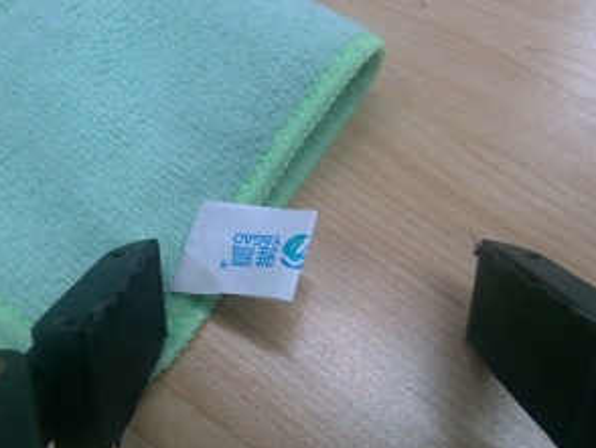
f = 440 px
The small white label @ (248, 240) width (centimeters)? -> 2.5 centimeters
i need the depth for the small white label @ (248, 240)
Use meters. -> About 0.094 meters.
